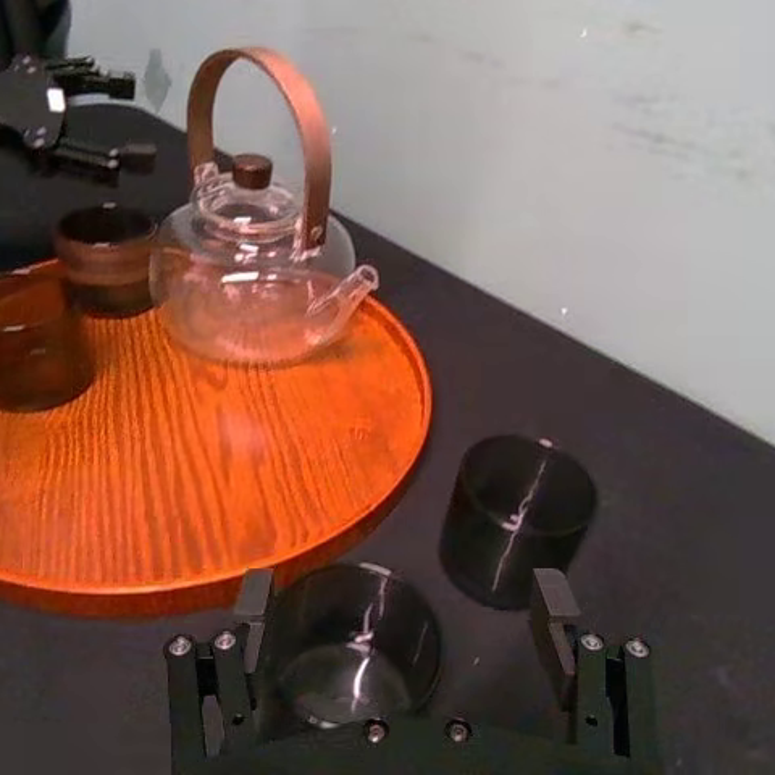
For a two-finger grasp, how wide is the dark cup near (523, 504)? (Unit: centimetres) Number only.
Answer: 5.9
Looking at this picture, how long is the dark cup near (523, 504)? (Unit: centimetres) Number only.
Answer: 8.4
Which is closer to where the photo was taken from, the spout or the dark cup near (523, 504)?
Answer: dark cup
Quick one: depth of the round orange-brown tray? (Unit: centimetres) Number only.
Answer: 32.6
Can you measure the spout near (330, 314) to the round orange-brown tray near (125, 501)? (Unit: centimetres) Number only.
Answer: 16.5
